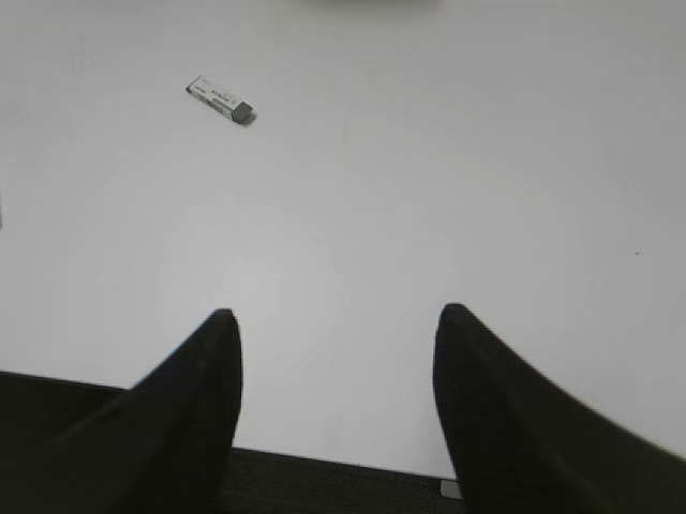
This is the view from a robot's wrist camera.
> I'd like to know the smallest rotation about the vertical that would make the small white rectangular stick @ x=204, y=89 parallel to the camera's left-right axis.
37°.
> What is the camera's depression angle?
66°.
